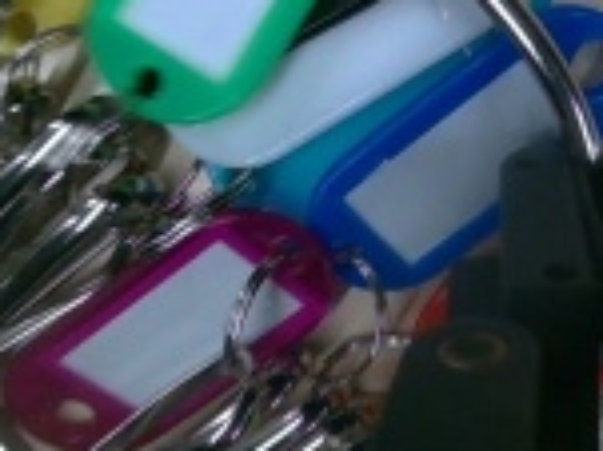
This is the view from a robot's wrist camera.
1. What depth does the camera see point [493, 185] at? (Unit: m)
0.092 m
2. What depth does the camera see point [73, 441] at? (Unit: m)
0.124 m
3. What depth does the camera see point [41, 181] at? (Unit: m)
0.112 m
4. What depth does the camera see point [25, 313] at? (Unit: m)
0.118 m
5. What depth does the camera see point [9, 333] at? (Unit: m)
0.119 m
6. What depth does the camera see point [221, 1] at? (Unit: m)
0.101 m
